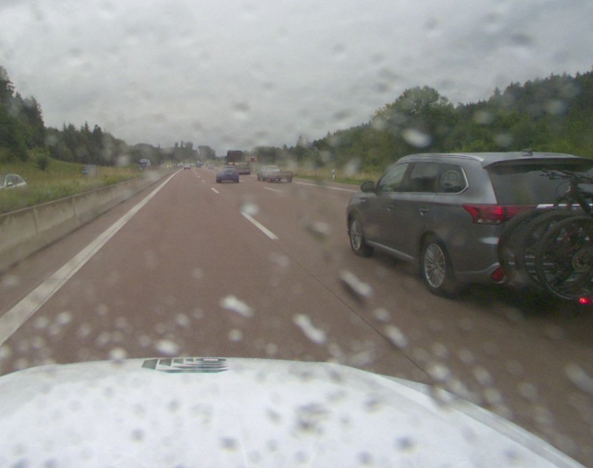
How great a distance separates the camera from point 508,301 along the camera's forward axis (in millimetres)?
5304

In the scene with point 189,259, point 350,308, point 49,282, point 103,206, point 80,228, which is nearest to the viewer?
point 350,308

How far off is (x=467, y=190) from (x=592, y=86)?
222ft

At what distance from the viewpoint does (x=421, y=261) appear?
686cm

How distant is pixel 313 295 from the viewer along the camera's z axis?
249 inches

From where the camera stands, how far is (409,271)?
744 centimetres

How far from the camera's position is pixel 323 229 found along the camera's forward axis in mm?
12555

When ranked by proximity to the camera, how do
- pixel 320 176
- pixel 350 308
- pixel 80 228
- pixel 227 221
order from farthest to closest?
pixel 320 176
pixel 227 221
pixel 80 228
pixel 350 308

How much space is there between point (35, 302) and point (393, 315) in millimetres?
3838

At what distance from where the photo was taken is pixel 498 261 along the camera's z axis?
5.37 metres

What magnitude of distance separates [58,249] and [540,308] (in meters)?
7.70

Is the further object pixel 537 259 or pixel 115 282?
pixel 115 282

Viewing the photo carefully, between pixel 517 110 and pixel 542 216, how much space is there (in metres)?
70.5

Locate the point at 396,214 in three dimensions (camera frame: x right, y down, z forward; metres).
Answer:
(1.25, -0.29, 7.56)

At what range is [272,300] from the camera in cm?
605

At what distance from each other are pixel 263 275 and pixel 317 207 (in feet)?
37.5

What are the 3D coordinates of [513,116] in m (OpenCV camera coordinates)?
(24.85, -14.30, 68.02)

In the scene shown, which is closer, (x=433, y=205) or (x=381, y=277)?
(x=433, y=205)

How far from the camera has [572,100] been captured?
210ft

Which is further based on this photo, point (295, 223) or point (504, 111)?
point (504, 111)

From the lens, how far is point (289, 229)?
12.5m

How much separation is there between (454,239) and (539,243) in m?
1.33

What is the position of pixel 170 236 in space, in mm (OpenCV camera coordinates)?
(-2766, 80, 10932)
